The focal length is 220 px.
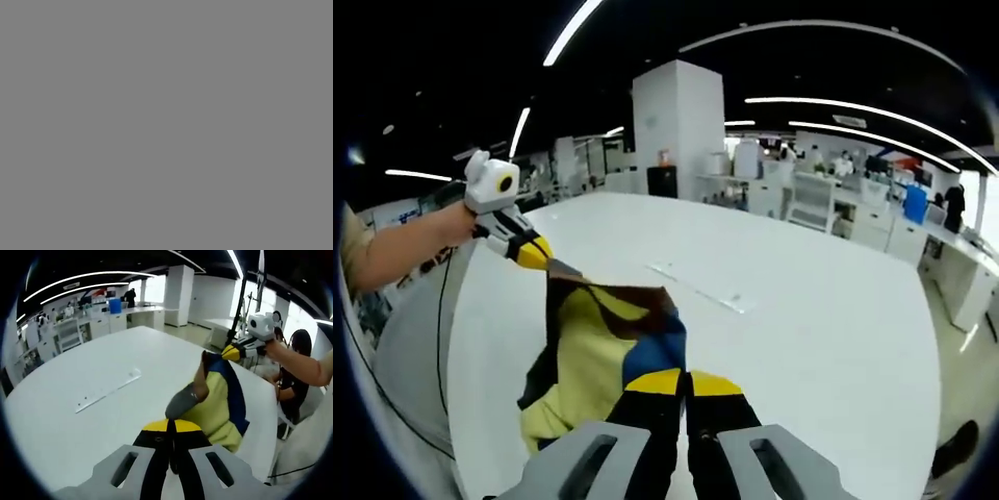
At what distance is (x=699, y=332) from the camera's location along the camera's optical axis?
0.347m

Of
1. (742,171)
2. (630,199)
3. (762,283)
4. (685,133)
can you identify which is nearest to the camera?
(762,283)

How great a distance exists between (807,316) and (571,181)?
573.4 cm

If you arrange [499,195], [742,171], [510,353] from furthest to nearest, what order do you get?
[742,171]
[510,353]
[499,195]

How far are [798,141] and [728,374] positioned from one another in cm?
613.6

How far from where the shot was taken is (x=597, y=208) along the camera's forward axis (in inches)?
49.00

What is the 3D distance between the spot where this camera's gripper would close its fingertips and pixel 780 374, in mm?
210

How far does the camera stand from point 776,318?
0.358 metres

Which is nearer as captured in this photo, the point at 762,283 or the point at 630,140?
the point at 762,283

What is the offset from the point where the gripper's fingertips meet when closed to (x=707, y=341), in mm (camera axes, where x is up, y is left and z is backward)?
(-61, -36, -202)

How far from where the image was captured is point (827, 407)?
192mm

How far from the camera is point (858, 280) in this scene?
0.427m

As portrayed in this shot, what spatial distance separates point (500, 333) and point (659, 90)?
344.4 centimetres

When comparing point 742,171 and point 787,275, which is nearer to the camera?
point 787,275

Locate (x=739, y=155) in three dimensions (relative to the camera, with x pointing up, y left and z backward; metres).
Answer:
(1.251, -0.714, -2.198)

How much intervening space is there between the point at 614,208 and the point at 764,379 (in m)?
1.143

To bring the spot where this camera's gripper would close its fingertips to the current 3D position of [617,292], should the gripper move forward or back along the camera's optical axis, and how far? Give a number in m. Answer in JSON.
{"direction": "forward", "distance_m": 0.022}

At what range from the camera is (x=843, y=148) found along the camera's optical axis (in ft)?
11.911

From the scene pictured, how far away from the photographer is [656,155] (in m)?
2.965

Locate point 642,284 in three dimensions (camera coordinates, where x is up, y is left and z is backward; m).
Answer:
(-0.041, 0.076, -0.482)

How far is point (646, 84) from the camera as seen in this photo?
8.421 feet

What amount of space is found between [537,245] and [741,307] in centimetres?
35.2

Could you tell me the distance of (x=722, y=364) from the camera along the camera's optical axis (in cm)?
28.8

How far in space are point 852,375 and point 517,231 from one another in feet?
1.709

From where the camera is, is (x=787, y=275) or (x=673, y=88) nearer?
(x=787, y=275)

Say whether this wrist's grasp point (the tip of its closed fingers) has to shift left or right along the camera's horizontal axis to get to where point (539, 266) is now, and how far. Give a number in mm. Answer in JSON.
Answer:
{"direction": "left", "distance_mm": 180}

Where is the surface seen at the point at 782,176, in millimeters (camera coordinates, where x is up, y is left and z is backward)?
(892, -1050, -1880)
